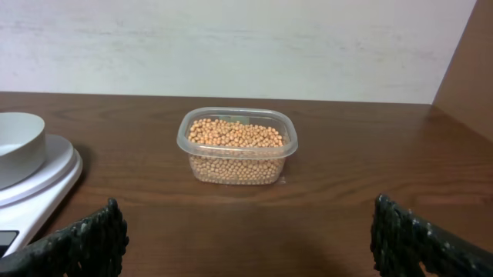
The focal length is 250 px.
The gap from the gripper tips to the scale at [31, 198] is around 30.2 cm.
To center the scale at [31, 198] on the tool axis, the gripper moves 23.9 cm left and 10.7 cm down.
